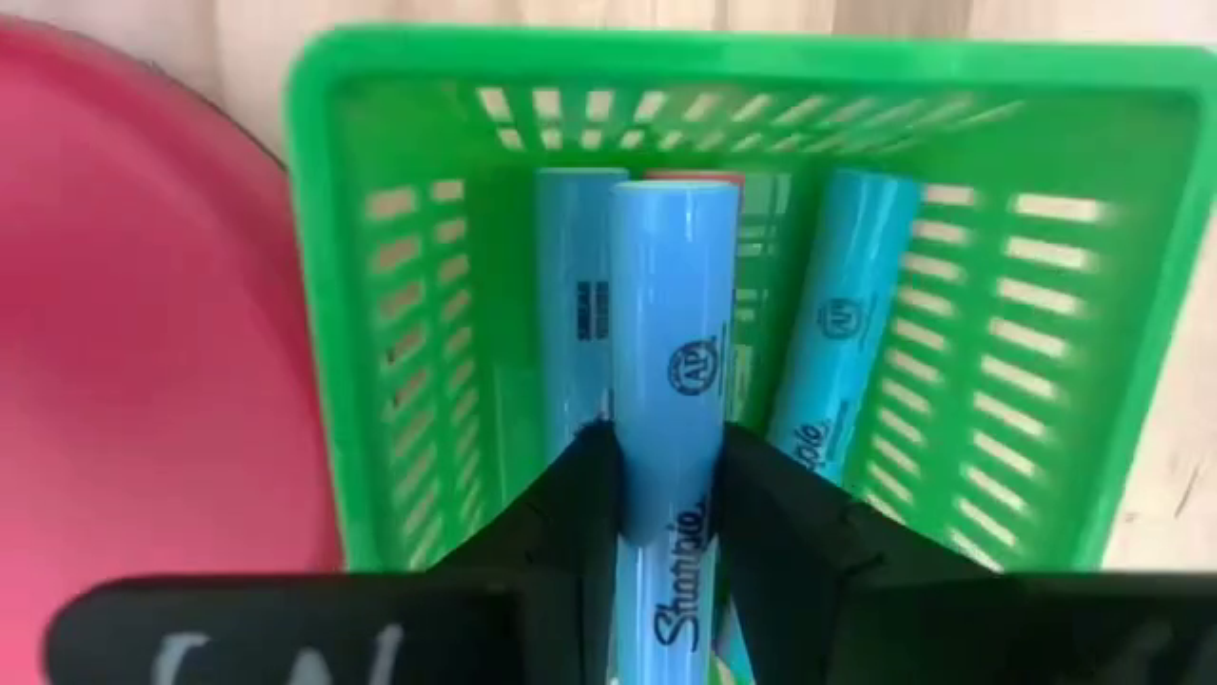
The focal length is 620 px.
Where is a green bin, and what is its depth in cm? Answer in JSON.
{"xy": [1050, 134], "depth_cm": 9.0}
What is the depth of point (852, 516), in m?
0.070
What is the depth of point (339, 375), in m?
0.074
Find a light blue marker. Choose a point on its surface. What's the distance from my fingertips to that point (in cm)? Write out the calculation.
Where the fingertips would meet: at (670, 455), depth ≈ 11.0 cm
Light blue marker: at (871, 200), depth ≈ 10.8 cm
Ahead = object depth - fingertip depth = 10.8 - 11.0 = -0.2 cm
Right of the fingertips ≈ 3.6 cm
Down from the fingertips ≈ -4.5 cm
Straight-line distance = √(ahead² + right² + down²) = √((-0.2)² + 3.6² + (-4.5)²) = 5.8 cm
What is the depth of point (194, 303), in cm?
10.2
